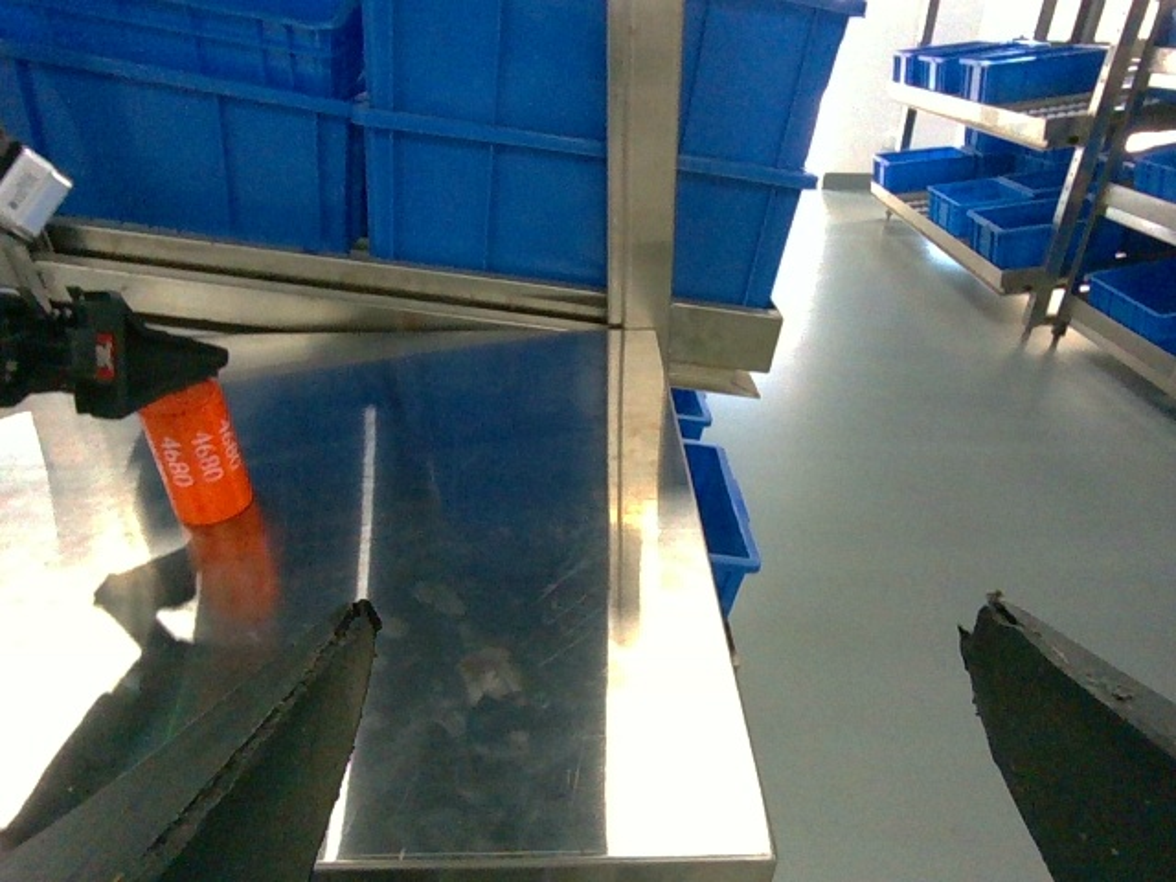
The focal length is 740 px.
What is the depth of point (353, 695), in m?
0.098
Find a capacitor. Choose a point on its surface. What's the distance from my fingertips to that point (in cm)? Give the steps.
Where the fingertips would meet: at (664, 624), depth ≈ 10.1 cm
Capacitor: at (203, 469), depth ≈ 45.4 cm
Forward = object depth − fingertip depth = 45.4 − 10.1 = 35.3 cm
Right of the fingertips ≈ -25.3 cm
Down from the fingertips ≈ -1.6 cm
Distance = √(forward² + right² + down²) = √(35.3² + (-25.3)² + (-1.6)²) = 43.5 cm
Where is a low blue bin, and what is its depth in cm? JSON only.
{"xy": [728, 517], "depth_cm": 121.4}
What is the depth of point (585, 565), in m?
0.442
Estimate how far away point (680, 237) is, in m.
0.802
